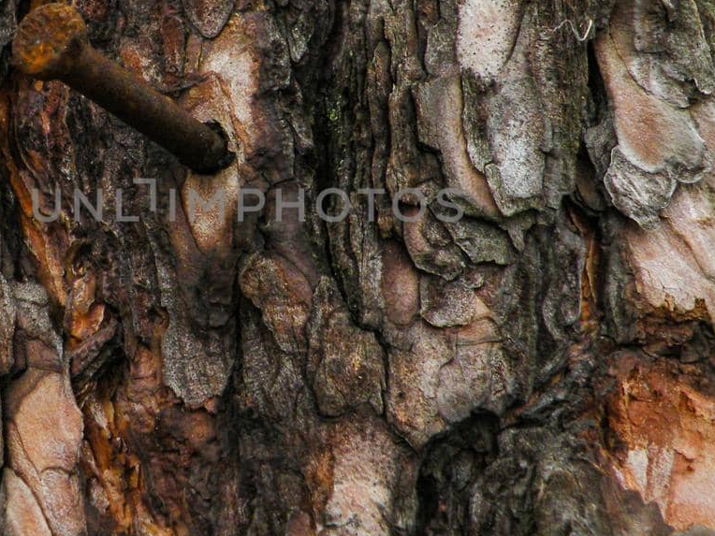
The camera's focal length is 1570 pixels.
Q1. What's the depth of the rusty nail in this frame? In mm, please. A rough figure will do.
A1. 232 millimetres

